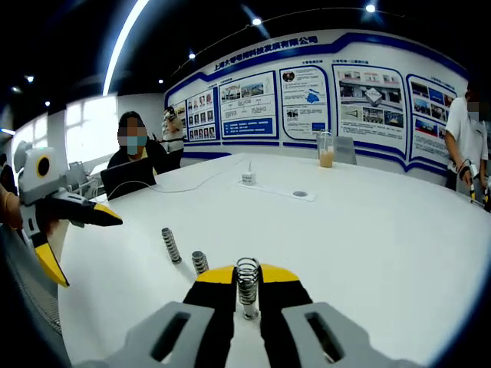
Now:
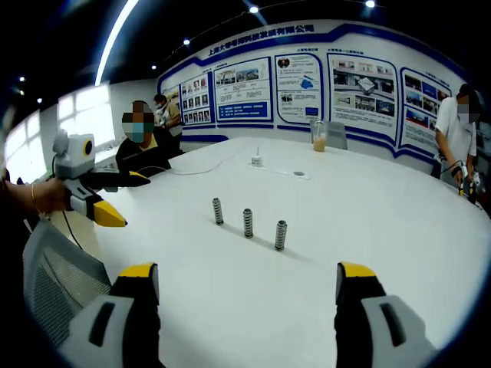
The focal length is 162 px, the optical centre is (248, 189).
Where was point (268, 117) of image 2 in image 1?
[274, 134]
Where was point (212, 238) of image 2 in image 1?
[161, 280]
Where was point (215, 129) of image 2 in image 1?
[220, 146]
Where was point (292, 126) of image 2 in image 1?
[299, 143]
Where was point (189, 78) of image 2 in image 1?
[194, 94]
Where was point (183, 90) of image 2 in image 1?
[189, 105]
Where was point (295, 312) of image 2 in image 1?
out of view
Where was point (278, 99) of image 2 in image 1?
[284, 114]
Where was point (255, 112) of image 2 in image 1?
[260, 128]
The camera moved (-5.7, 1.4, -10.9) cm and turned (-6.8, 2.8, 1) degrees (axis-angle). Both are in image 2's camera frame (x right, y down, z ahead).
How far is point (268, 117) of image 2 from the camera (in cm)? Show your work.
Same point in image 1: (274, 134)
Lens distortion: too large to triangulate
Depth by eye ≈ 229.3 cm
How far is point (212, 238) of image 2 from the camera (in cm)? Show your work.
Same point in image 1: (161, 280)
Lens distortion: too large to triangulate
Depth by eye ≈ 28.8 cm
